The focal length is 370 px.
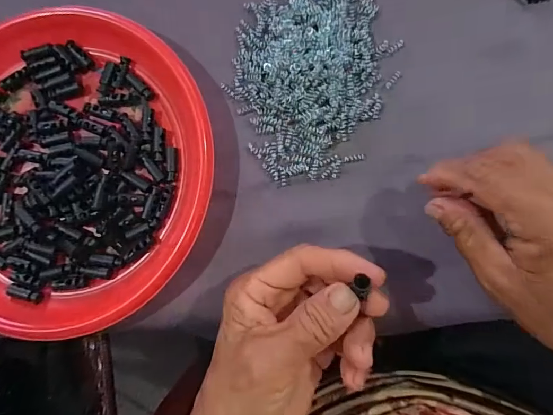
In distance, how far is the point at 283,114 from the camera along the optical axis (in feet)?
0.867

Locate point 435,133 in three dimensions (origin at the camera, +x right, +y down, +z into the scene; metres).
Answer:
(0.110, -0.052, 0.260)

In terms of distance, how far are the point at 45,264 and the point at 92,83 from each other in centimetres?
13.9

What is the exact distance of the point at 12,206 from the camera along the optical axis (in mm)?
273

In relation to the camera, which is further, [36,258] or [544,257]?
[36,258]

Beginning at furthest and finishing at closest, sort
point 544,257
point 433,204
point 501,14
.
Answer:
1. point 501,14
2. point 433,204
3. point 544,257

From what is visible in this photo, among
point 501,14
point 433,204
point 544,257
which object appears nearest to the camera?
point 544,257

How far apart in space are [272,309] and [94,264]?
0.462 feet

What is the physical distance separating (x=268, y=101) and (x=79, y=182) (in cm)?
14.7

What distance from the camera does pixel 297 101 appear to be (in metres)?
0.260

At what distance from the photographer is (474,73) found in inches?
10.11

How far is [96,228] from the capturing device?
0.267 metres

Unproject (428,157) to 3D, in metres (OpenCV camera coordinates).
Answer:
(0.105, -0.035, 0.261)

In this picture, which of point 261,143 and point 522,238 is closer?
point 522,238

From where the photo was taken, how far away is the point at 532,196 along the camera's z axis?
17.9 cm

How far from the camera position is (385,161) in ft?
0.864

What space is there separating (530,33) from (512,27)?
14 mm

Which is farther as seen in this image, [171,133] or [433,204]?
[171,133]

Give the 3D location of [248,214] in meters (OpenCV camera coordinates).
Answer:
(-0.020, 0.004, 0.269)

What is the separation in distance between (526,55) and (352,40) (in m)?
0.119

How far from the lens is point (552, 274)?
7.17 inches

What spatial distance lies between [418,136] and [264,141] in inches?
4.28

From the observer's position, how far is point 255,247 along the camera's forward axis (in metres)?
0.269
